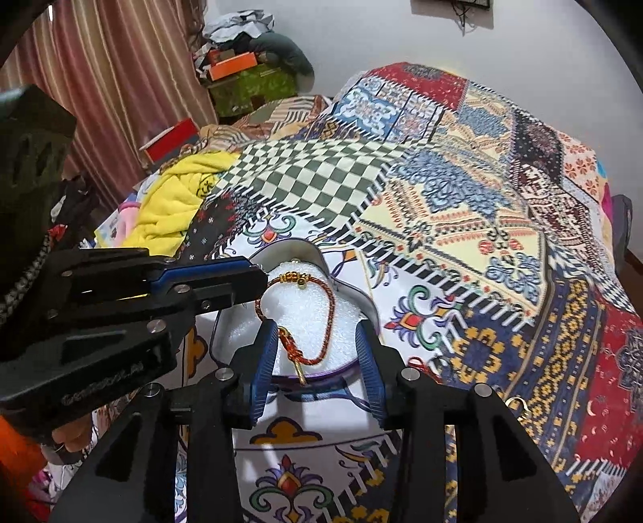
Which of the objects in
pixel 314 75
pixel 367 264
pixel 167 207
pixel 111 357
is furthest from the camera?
pixel 314 75

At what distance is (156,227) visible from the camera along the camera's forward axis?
0.386 meters

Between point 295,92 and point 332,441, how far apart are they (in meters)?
1.888

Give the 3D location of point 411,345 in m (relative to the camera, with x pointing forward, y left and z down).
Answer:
(0.156, -0.067, 0.055)

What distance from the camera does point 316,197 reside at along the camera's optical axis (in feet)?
0.779

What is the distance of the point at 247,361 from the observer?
88mm

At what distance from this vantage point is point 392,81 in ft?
1.470

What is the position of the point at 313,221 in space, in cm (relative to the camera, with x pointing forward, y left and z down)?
(22.3, 0.0, -4.0)

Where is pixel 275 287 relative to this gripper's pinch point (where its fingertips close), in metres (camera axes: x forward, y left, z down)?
(0.038, 0.027, -0.022)

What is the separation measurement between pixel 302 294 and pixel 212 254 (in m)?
0.106

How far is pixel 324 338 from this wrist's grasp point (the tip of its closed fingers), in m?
0.011

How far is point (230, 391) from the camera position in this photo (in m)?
0.073

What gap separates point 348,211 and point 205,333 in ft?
0.524

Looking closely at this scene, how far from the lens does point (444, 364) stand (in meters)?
0.144

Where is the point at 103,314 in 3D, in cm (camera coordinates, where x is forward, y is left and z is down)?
(6.5, 7.6, 1.7)

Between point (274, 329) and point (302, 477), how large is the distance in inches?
3.81

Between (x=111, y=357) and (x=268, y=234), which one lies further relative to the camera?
(x=268, y=234)

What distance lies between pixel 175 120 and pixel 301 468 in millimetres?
1925

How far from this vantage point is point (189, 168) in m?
0.422

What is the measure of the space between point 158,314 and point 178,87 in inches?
73.63

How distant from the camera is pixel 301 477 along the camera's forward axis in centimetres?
10.8

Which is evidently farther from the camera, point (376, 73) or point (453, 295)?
point (376, 73)

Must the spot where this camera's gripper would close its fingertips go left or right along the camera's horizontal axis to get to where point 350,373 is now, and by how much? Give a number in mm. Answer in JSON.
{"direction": "right", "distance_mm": 23}

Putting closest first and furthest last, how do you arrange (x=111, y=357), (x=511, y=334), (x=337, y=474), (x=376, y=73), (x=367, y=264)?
(x=111, y=357), (x=337, y=474), (x=511, y=334), (x=367, y=264), (x=376, y=73)

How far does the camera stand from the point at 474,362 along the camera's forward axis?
0.138 metres

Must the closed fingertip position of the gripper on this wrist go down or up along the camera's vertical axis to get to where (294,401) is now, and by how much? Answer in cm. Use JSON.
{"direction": "down", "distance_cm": 4.8}

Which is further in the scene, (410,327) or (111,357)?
(410,327)
